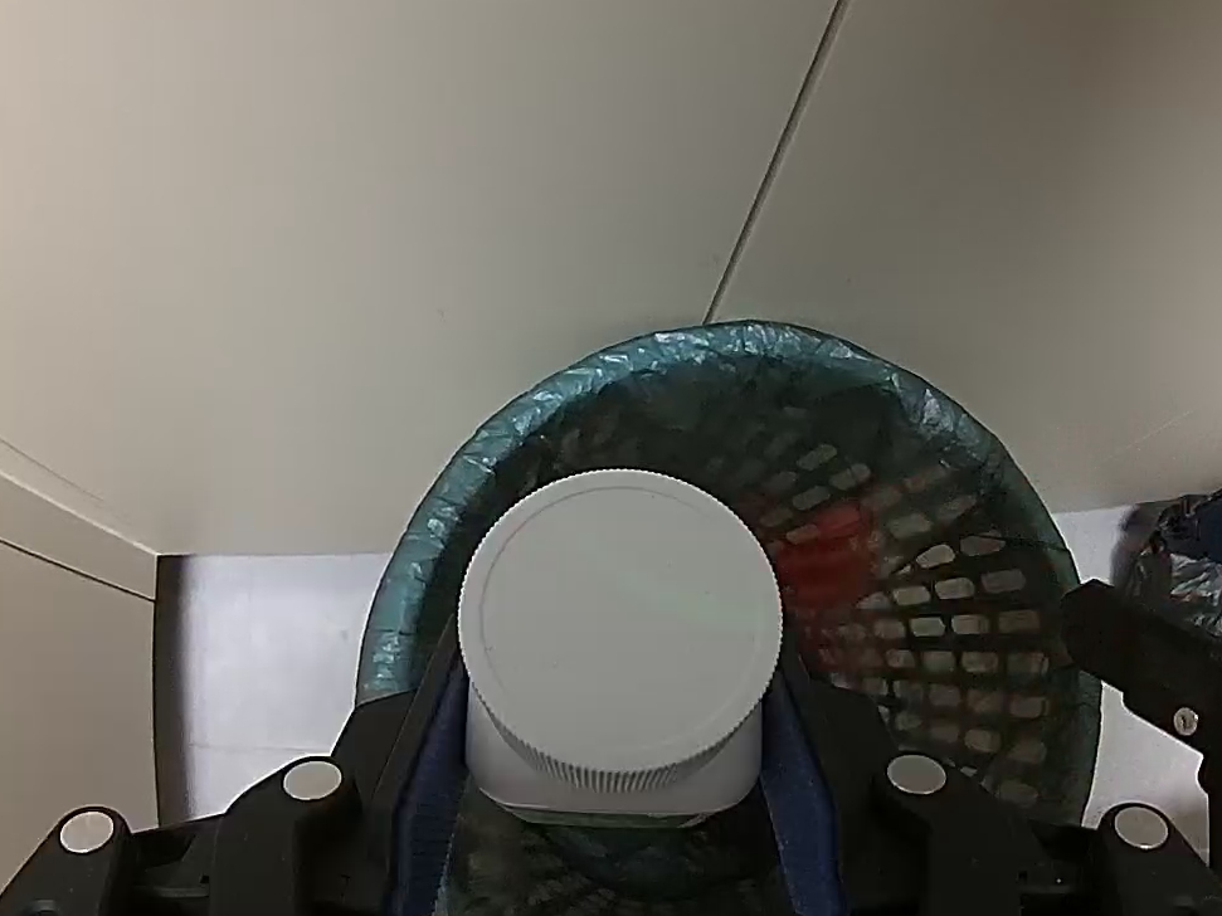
What would you say the width of the white lidded jar is, in cm? Digits only.
Answer:
3.4
